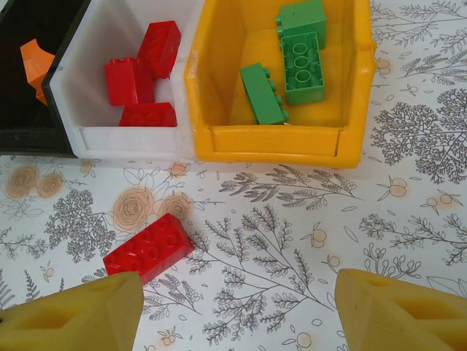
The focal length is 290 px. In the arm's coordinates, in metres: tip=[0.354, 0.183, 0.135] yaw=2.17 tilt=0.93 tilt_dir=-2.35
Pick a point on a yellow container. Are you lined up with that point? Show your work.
Yellow container: at (277, 139)
Where the gripper would land if it went straight down: (281, 302)
Gap right in the image ≈ 0.011 m
Gap up in the image ≈ 0.104 m
Image right, in the arm's axes = (cos(yaw), sin(yaw)) = (cos(2.17), sin(2.17)) = (-0.564, 0.826)
Image up, in the arm's axes = (-sin(yaw), cos(yaw)) = (-0.826, -0.564)
Move = gap right * image right + gap up * image up = 0.011 * (-0.564, 0.826) + 0.104 * (-0.826, -0.564) = (-0.092, -0.050) m
Target = tip + move = (0.354, 0.183) + (-0.092, -0.050) = (0.262, 0.133) m
Distance to move = sqrt((-0.092)^2 + (-0.050)^2) = 0.105 m
Lined up (within 0.02 m)? 0.105 >= 0.02, so no
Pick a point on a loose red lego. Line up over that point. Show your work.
Loose red lego: at (149, 247)
Where the gripper would land if it went straight down: (281, 302)
Gap right in the image ≈ -0.093 m
Gap up in the image ≈ 0.039 m
Image right, in the arm's axes = (cos(yaw), sin(yaw)) = (cos(2.17), sin(2.17)) = (-0.564, 0.826)
Image up, in the arm's axes = (-sin(yaw), cos(yaw)) = (-0.826, -0.564)
Move = gap right * image right + gap up * image up = -0.093 * (-0.564, 0.826) + 0.039 * (-0.826, -0.564) = (0.020, -0.099) m
Target = tip + move = (0.354, 0.183) + (0.020, -0.099) = (0.374, 0.084) m
Distance to move = sqrt(0.020^2 + (-0.099)^2) = 0.101 m
Lined up before moving (within 0.02 m)? 0.101 >= 0.02, so no
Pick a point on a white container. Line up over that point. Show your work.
White container: at (131, 140)
Where the gripper would land if it went straight down: (281, 302)
Gap right in the image ≈ -0.109 m
Gap up in the image ≈ 0.124 m
Image right, in the arm's axes = (cos(yaw), sin(yaw)) = (cos(2.17), sin(2.17)) = (-0.564, 0.826)
Image up, in the arm's axes = (-sin(yaw), cos(yaw)) = (-0.826, -0.564)
Move = gap right * image right + gap up * image up = -0.109 * (-0.564, 0.826) + 0.124 * (-0.826, -0.564) = (-0.041, -0.160) m
Target = tip + move = (0.354, 0.183) + (-0.041, -0.160) = (0.313, 0.023) m
Distance to move = sqrt((-0.041)^2 + (-0.160)^2) = 0.165 m
Lined up before moving (within 0.02 m)? 0.165 >= 0.02, so no
